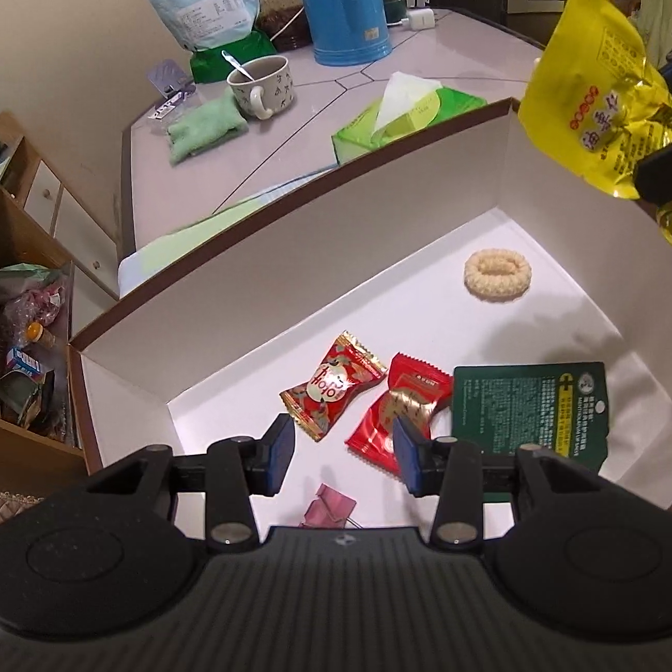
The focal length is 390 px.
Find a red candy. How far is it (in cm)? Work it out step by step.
Pixel: (418, 388)
Edges: (374, 462), (429, 365)
Apparent span = √((429 − 374)² + (462 − 365)²) = 112 px
Actual span ≈ 7.4 cm
Distance = focal length × actual span / apparent span = 390 × 7.4 / 112 = 25.8 cm
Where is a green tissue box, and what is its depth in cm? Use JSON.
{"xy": [352, 141], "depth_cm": 31.2}
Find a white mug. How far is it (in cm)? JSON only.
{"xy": [266, 96], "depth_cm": 43.1}
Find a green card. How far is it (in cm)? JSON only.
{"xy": [556, 407], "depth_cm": 21.2}
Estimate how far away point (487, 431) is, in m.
0.220
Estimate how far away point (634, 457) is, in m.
0.209
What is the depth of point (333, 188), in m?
0.218
